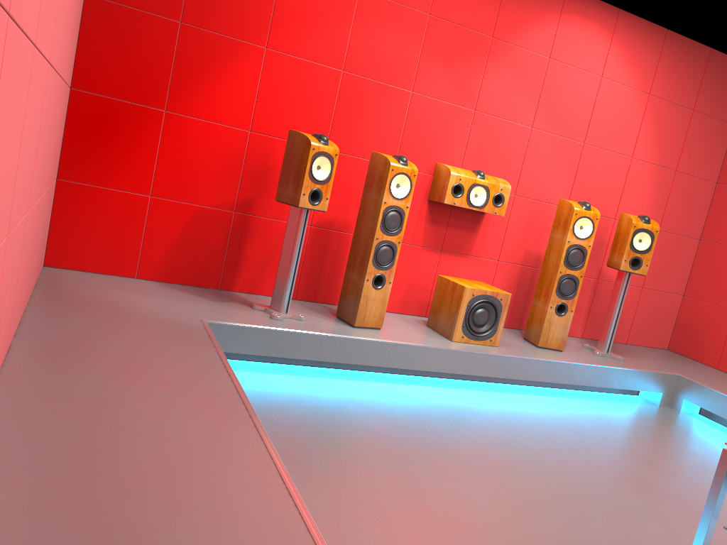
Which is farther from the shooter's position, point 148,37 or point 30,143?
point 148,37

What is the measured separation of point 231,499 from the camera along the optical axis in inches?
62.4

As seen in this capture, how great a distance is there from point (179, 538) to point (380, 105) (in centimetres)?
324

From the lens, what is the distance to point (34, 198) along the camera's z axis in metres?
2.30

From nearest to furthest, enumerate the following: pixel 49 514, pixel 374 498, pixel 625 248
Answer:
pixel 49 514, pixel 374 498, pixel 625 248

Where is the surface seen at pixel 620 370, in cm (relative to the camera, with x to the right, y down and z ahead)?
(176, 68, 432)

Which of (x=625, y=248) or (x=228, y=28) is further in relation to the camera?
(x=625, y=248)

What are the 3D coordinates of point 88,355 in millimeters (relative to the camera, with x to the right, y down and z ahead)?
(-1026, 309, 2349)

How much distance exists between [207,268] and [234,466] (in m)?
2.30

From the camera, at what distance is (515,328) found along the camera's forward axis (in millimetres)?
4905

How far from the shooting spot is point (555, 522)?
7.87 ft

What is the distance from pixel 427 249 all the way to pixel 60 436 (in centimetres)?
309

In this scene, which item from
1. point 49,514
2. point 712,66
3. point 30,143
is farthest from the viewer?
point 712,66

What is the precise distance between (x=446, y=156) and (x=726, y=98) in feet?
8.75

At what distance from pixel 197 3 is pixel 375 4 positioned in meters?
1.10

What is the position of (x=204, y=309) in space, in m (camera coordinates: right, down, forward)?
(-0.85, 0.20, 3.39)

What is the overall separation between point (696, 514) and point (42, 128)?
3.06 metres

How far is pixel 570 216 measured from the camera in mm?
4271

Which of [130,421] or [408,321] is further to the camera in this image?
[408,321]

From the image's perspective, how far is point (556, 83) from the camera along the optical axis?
457 cm

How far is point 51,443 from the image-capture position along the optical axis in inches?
65.4

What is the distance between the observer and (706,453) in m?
3.68

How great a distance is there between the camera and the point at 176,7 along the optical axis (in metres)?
3.53
